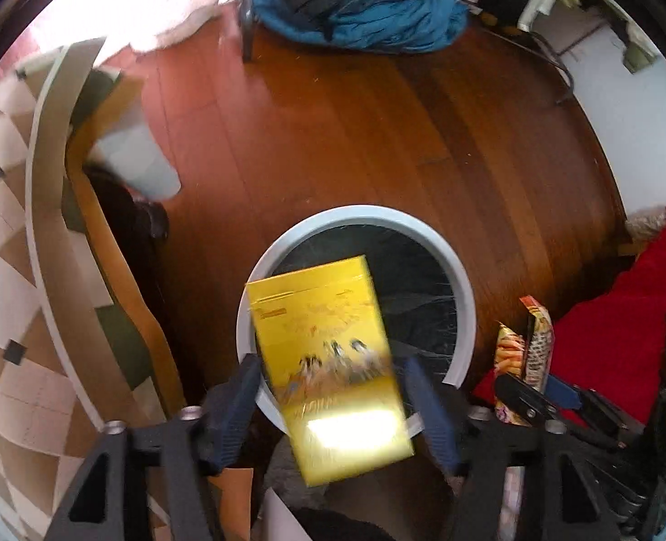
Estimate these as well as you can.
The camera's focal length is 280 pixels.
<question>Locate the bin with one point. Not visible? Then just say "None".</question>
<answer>462,295</answer>
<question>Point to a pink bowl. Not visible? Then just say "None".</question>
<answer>None</answer>
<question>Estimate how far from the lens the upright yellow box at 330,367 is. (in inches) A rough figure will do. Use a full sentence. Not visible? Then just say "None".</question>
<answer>The upright yellow box at 330,367 appears at a camera distance of 4 inches.</answer>
